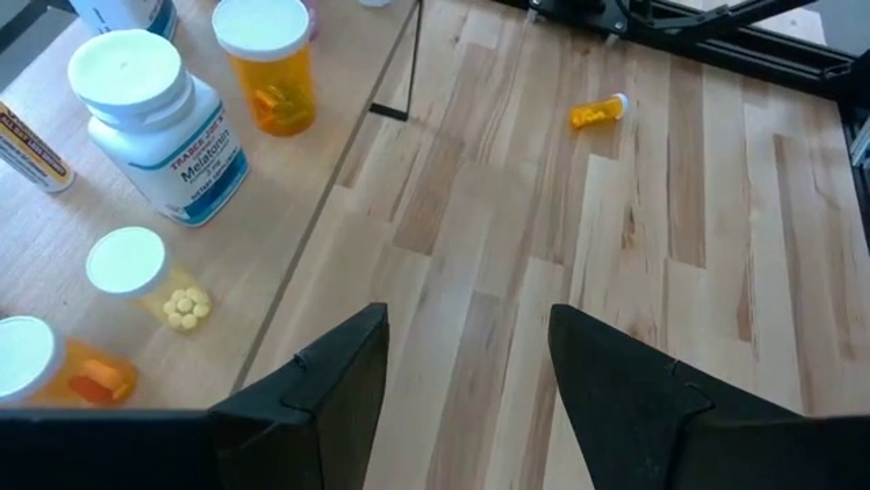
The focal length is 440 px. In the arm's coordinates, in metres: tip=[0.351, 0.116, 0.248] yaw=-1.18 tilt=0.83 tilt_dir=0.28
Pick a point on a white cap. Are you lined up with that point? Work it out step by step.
White cap: at (261, 26)
Where the gripper would land if lowered vertically: (414, 427)
Error right in the image ≈ -0.092 m
Error up in the image ≈ 0.161 m
Image right, in the arm's axes = (cos(yaw), sin(yaw)) = (cos(-1.18), sin(-1.18)) = (0.381, -0.925)
Image up, in the arm's axes = (-sin(yaw), cos(yaw)) = (0.925, 0.381)
Move = error right × image right + error up × image up = -0.092 × (0.381, -0.925) + 0.161 × (0.925, 0.381) = (0.114, 0.146) m
Target = tip + move = (0.351, 0.116) + (0.114, 0.146) = (0.465, 0.262) m
Length of the move = √(0.114² + 0.146²) = 0.185 m
Lined up (within 0.02 m)? 0.185 ≥ 0.02, so no
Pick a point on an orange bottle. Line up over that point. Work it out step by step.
Orange bottle: at (59, 373)
Where the gripper would land if lowered vertically: (414, 427)
Error right in the image ≈ -0.133 m
Error up in the image ≈ -0.003 m
Image right, in the arm's axes = (cos(yaw), sin(yaw)) = (cos(-1.18), sin(-1.18)) = (0.381, -0.925)
Image up, in the arm's axes = (-sin(yaw), cos(yaw)) = (0.925, 0.381)
Move = error right × image right + error up × image up = -0.133 × (0.381, -0.925) + (-0.003) × (0.925, 0.381) = (-0.053, 0.122) m
Target = tip + move = (0.351, 0.116) + (-0.053, 0.122) = (0.298, 0.238) m
Length of the move = √((-0.053)² + 0.122²) = 0.133 m
Lined up before moving (within 0.02 m)? 0.133 ≥ 0.02, so no
